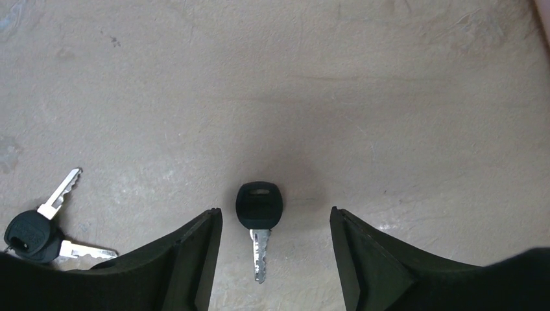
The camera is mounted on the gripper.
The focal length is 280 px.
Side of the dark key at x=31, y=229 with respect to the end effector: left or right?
left
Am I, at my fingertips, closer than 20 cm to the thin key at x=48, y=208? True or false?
true
